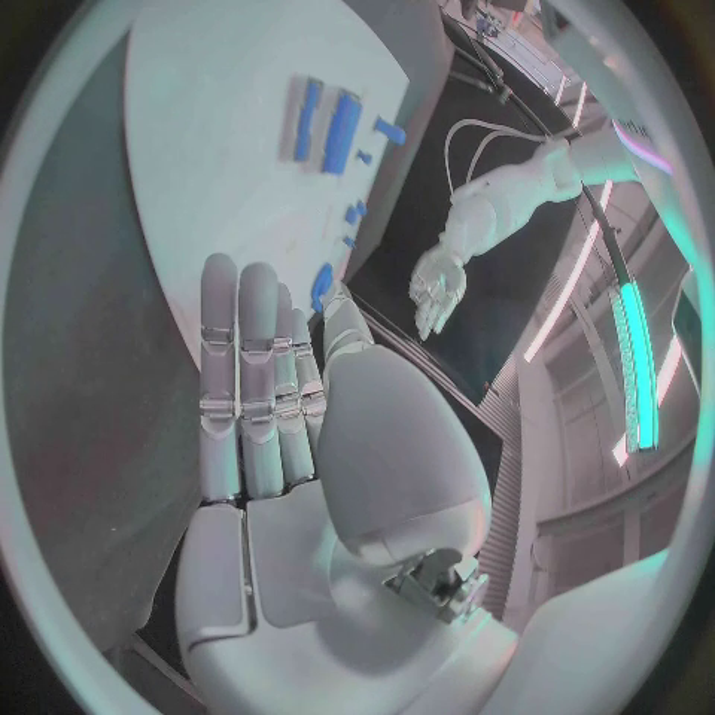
1. please estimate depth for the point at (x=340, y=215)
It's about 28.6 cm away.
2. Report the depth value at the point at (x=461, y=160).
Depth: 51.6 cm.
3. The point at (x=326, y=234) is it farther from camera than the point at (x=182, y=346)?
Yes.
4. Give the depth of the point at (x=216, y=160) relative to the camera.
8.0 cm or so.
5. How far off is the point at (x=288, y=175) from whoever took this picture?
Roughly 14.2 cm from the viewpoint.
6. What's the camera depth reading for the point at (x=216, y=222)?
Estimated at 10.6 cm.
